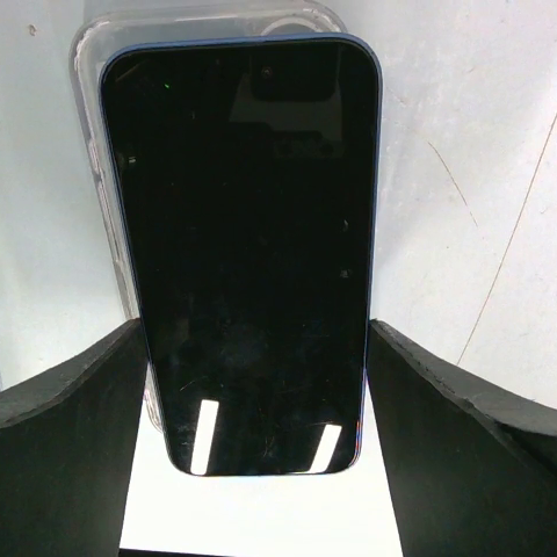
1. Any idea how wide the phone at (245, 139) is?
Around 7 centimetres, I'd say.
